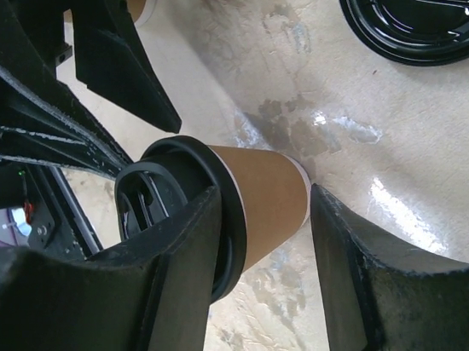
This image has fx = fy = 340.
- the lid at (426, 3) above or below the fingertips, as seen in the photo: above
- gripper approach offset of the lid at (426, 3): 3.1 inches
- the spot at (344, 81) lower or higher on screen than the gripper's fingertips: higher
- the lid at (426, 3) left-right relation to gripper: right
